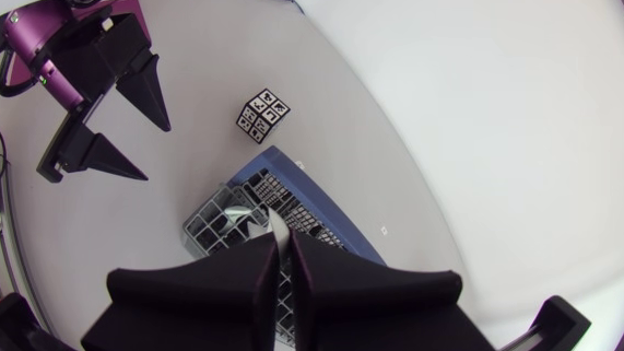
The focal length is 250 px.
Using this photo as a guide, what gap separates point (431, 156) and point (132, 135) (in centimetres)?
72.4

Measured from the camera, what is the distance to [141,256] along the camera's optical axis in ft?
0.867

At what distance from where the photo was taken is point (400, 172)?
0.639m

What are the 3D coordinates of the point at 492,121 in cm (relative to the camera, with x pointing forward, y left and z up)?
(50.4, -46.7, 13.2)

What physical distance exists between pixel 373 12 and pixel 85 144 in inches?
29.35

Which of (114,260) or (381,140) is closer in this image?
(114,260)

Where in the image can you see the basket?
(235, 218)

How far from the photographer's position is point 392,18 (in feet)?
1.875

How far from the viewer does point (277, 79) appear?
1.735 feet

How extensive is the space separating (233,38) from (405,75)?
1.547ft

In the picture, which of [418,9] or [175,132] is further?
[418,9]

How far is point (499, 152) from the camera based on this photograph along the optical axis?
51.5 centimetres

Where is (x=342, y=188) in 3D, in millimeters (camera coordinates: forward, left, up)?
(503, -62, -27)

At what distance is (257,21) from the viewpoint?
593 mm

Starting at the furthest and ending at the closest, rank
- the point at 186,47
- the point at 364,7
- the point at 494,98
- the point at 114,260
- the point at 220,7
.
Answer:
the point at 364,7, the point at 220,7, the point at 494,98, the point at 186,47, the point at 114,260

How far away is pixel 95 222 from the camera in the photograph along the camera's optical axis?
24.0 centimetres

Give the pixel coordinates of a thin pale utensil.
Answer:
(279, 229)

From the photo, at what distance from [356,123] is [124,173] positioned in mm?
546

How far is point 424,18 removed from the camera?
512 millimetres
